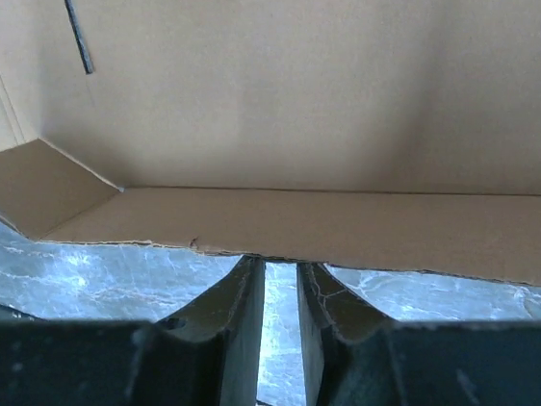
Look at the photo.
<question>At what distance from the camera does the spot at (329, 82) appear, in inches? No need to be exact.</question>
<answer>6 inches</answer>
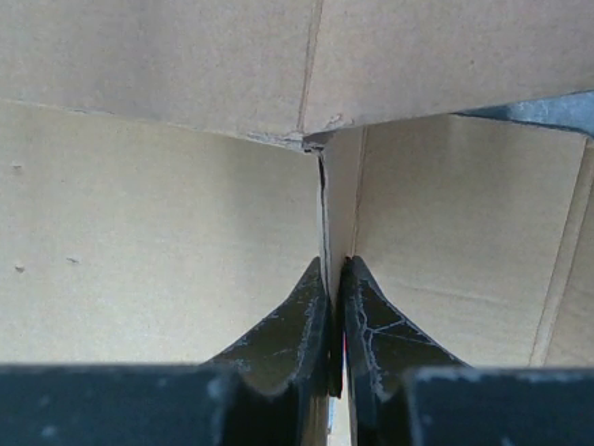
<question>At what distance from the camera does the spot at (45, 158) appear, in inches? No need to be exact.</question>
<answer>7 inches</answer>
